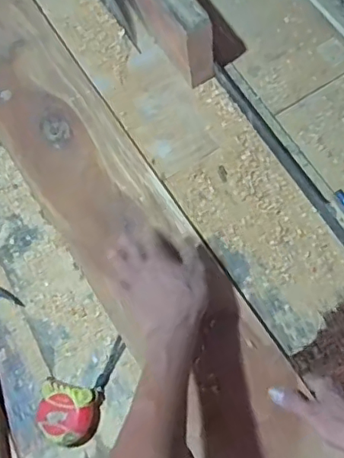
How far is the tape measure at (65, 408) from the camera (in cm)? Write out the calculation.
Edges: (75, 385), (62, 446)
Real size ≈ 8.0 cm
Size in pixels = √((75 − 62)² + (446 − 385)²) = 62 px
Focal length ≈ 540 px
Depth = focal length × real size / size in pixels = 540 × 8.0 / 62 = 69.7 cm
